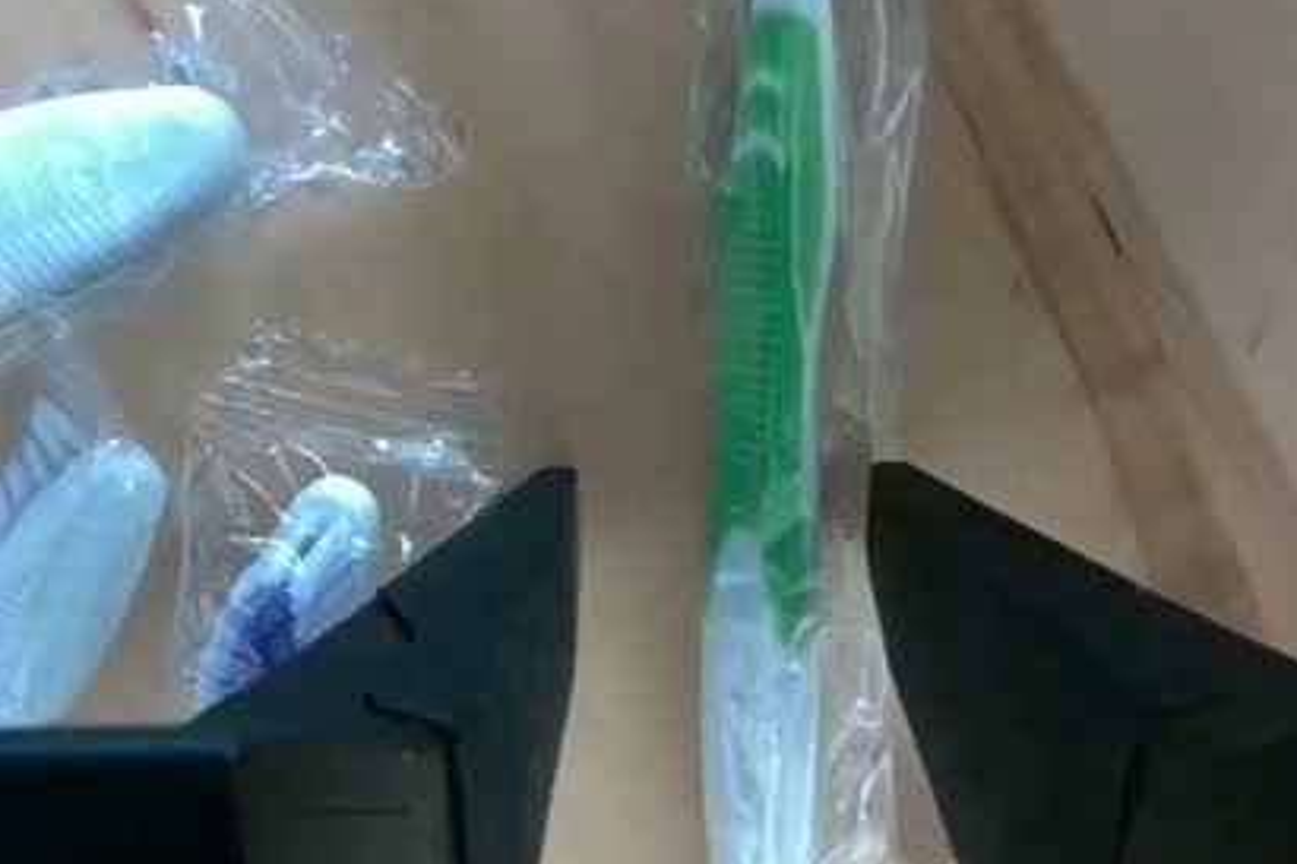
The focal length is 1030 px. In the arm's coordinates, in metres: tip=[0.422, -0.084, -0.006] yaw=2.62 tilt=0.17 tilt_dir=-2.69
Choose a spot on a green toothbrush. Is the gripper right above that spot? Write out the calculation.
Green toothbrush: at (757, 321)
Where the gripper would land: (748, 515)
Gap right in the image ≈ -0.002 m
Gap up in the image ≈ 0.023 m
Image right, in the arm's axes = (cos(yaw), sin(yaw)) = (cos(2.62), sin(2.62)) = (-0.867, 0.498)
Image up, in the arm's axes = (-sin(yaw), cos(yaw)) = (-0.498, -0.867)
Move = gap right × image right + gap up × image up = -0.002 × (-0.867, 0.498) + 0.023 × (-0.498, -0.867) = (-0.010, -0.021) m
New position = tip + move = (0.422, -0.084) + (-0.010, -0.021) = (0.412, -0.105) m
Length of the move = √((-0.010)² + (-0.021)²) = 0.023 m
Lined up (within 0.02 m)? 0.023 ≥ 0.02, so no
